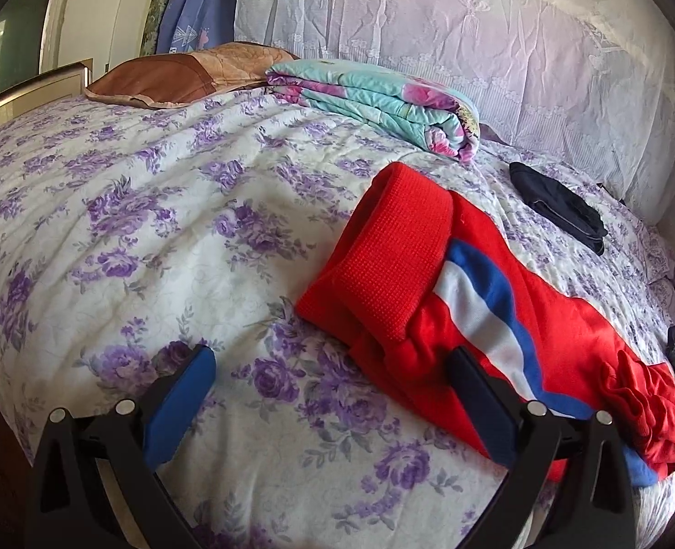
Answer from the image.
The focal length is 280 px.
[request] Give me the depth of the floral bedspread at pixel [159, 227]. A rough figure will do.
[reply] The floral bedspread at pixel [159, 227] sits about 0.13 m away.
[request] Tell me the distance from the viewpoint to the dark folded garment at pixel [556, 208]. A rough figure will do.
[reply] The depth is 0.44 m.
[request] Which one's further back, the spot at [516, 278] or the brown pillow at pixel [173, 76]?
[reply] The brown pillow at pixel [173, 76] is deeper.
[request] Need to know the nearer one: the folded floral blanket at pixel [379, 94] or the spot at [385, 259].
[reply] The spot at [385, 259].
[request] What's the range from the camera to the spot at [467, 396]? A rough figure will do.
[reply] About 0.09 m from the camera.
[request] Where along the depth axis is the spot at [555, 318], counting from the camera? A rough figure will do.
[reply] Somewhere near 0.16 m.
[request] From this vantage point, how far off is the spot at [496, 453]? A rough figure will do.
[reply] 0.06 m.
